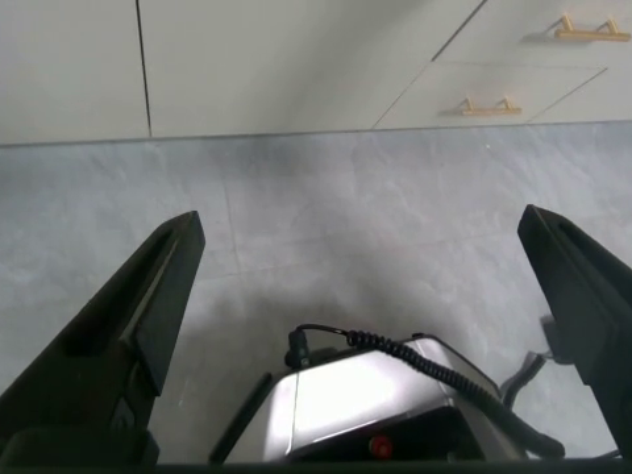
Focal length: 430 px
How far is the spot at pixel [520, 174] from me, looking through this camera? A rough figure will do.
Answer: It's about 1.05 m away.
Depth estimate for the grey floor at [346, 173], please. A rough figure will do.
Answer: It's 0.90 m away.
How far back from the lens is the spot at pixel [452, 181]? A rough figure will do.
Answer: Close to 0.98 m.
